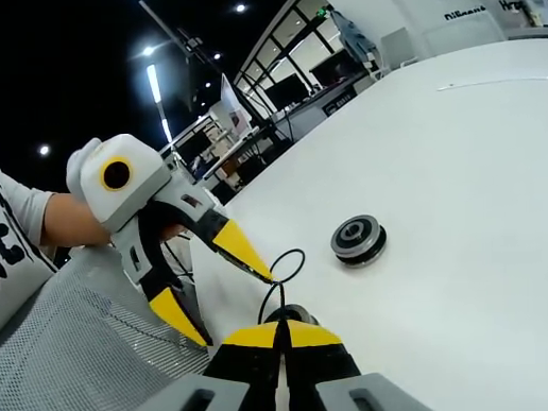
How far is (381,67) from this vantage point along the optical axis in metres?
1.825

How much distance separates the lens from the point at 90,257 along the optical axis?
242 mm

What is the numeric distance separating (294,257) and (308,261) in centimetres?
2.3

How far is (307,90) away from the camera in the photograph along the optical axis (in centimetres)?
256.6

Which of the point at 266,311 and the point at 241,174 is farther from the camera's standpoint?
the point at 241,174

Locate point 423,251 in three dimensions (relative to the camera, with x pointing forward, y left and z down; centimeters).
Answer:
(12.7, -10.2, 3.0)

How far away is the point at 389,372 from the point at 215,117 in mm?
4992

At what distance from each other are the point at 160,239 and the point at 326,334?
191 mm

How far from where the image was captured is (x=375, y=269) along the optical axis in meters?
0.146

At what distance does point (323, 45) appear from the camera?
281.9cm

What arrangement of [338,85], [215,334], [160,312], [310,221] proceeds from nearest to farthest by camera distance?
1. [160,312]
2. [215,334]
3. [310,221]
4. [338,85]

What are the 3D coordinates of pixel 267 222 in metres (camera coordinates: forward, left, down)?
(0.348, 0.011, 0.026)

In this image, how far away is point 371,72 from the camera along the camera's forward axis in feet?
6.207

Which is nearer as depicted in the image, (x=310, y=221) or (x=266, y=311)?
(x=266, y=311)

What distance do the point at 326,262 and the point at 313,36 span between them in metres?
3.852

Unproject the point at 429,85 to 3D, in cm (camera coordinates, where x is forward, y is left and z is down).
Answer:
(38.5, -36.9, -29.3)

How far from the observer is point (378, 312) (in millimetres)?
116

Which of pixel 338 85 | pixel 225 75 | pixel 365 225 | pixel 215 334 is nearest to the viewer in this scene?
pixel 365 225

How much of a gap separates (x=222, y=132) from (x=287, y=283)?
4.398 metres

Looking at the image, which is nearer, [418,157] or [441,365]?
[441,365]

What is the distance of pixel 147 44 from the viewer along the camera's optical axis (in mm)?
1955

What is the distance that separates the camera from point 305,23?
269.9cm

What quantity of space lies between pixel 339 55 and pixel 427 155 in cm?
292.2
